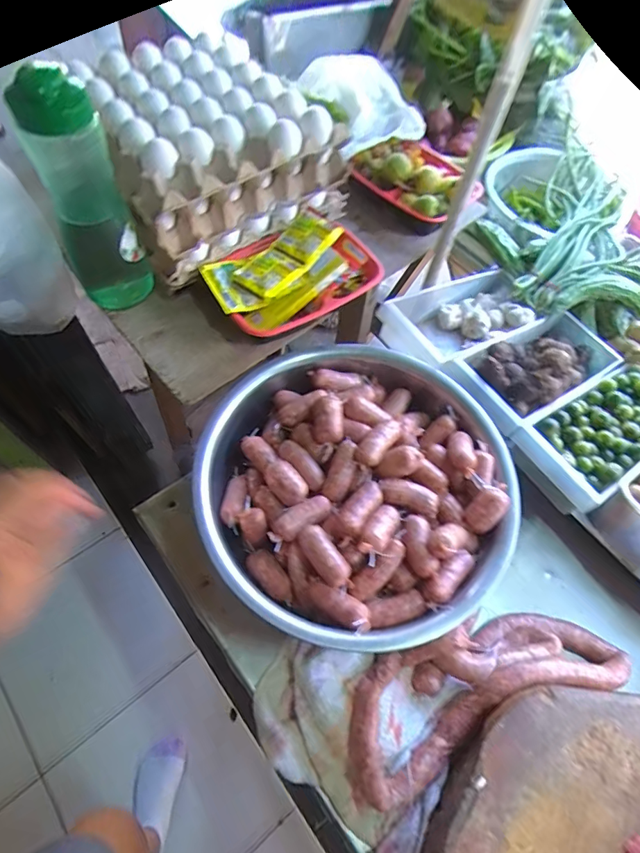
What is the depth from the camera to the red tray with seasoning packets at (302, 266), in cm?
61.0
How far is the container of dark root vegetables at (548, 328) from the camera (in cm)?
66.2
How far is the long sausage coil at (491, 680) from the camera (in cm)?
52.8
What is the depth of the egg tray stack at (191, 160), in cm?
62.6
